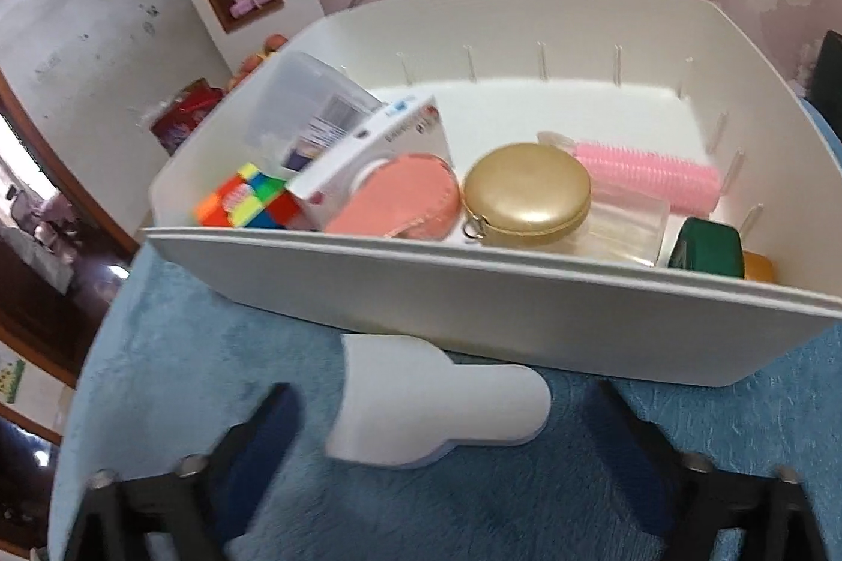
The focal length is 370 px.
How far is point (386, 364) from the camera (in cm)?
14.1
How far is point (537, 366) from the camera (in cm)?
14.3
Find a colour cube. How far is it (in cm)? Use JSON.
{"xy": [244, 203], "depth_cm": 16.8}
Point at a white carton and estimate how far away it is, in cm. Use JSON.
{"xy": [374, 152], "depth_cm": 16.9}
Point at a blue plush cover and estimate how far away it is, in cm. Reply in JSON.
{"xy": [470, 536], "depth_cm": 11.4}
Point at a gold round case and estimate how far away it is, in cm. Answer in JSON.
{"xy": [527, 193], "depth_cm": 13.9}
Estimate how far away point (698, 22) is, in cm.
15.7
